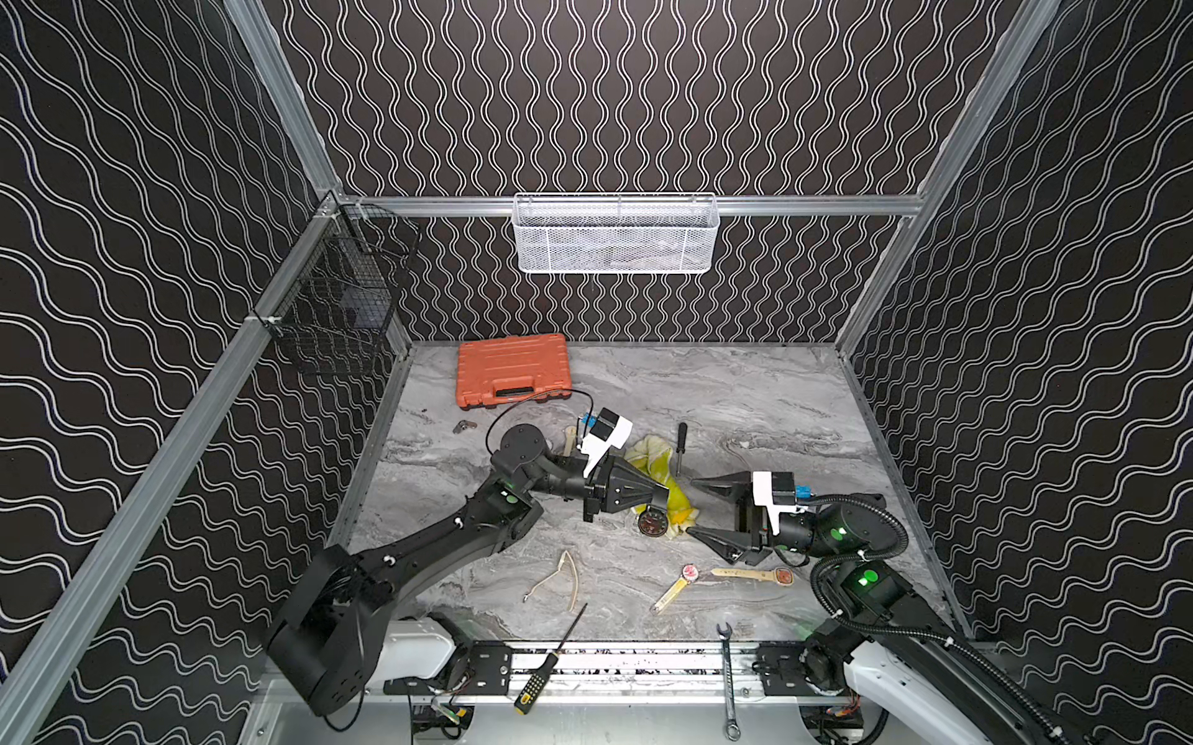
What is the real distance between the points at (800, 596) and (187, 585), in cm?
93.9
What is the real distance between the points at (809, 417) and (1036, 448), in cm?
42.6
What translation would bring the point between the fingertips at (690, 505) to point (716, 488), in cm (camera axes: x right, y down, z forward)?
4.4, -1.6, 3.1
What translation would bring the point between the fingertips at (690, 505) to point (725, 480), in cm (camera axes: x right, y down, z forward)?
4.8, -3.2, 0.1
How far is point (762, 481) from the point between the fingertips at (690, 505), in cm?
11.5
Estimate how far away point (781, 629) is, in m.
0.810
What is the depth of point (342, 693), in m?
0.433
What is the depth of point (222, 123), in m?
0.674
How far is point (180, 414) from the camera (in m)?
0.601
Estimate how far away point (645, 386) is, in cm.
115.5
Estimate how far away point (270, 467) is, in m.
0.775
